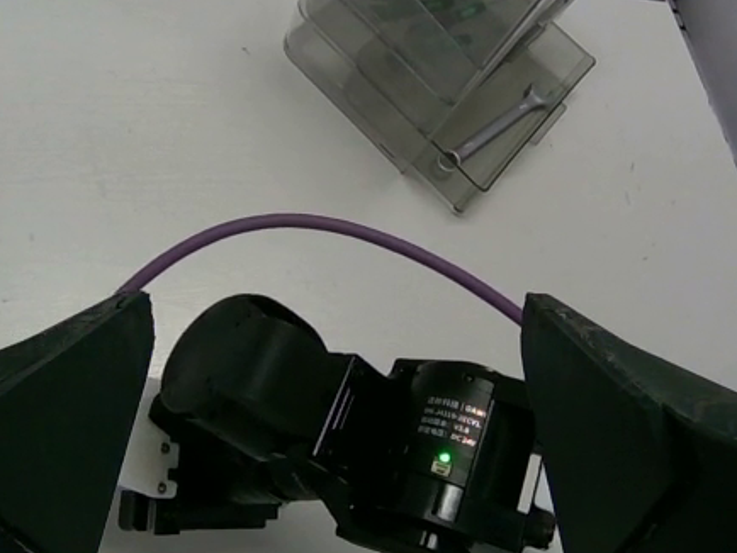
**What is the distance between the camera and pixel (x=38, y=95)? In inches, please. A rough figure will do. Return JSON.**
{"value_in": 21}

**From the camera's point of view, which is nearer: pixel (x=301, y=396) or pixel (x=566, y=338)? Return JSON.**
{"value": "pixel (x=566, y=338)"}

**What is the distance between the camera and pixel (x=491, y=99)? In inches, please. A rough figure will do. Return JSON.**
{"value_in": 28}

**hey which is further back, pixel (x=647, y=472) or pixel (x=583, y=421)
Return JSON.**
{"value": "pixel (x=583, y=421)"}

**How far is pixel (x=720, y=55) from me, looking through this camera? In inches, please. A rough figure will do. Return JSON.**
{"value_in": 35}

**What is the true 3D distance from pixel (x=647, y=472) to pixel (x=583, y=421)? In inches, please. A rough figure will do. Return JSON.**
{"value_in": 1}

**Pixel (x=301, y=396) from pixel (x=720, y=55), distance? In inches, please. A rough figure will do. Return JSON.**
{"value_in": 34}

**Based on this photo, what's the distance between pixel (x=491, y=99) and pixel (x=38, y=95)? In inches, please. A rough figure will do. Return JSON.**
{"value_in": 17}

